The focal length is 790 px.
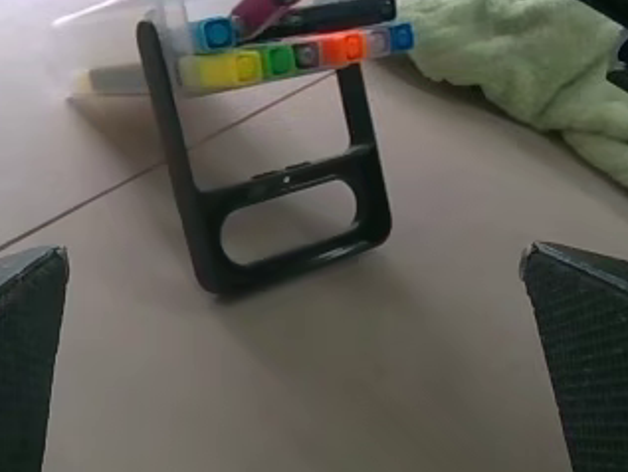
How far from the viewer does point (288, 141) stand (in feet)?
1.148

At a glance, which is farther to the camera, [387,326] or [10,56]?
[10,56]

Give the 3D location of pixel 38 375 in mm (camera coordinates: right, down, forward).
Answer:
(-31, 16, 85)

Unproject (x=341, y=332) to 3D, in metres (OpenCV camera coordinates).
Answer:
(0.009, 0.032, 0.262)

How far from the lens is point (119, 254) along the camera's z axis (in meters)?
0.271

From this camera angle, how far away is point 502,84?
38.3 cm

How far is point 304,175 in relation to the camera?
0.269 metres

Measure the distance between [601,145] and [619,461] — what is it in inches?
12.26

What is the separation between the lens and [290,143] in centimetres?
34.9

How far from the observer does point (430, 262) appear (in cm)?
30.0

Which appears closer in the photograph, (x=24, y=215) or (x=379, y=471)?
(x=379, y=471)

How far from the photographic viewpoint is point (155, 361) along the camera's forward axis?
237 mm

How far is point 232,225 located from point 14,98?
0.398 feet

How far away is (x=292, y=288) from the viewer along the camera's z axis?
27.5cm

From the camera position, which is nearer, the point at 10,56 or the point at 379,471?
the point at 379,471

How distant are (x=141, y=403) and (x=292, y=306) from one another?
0.066 m

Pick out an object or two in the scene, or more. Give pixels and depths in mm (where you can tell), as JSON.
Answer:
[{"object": "black pen", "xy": [321, 14]}, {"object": "pen holder", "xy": [272, 177], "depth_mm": 263}]

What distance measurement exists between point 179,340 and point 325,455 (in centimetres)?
5.9
